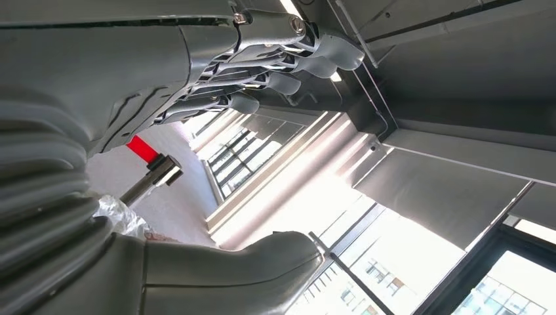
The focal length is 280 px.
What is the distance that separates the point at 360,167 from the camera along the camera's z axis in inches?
121.35
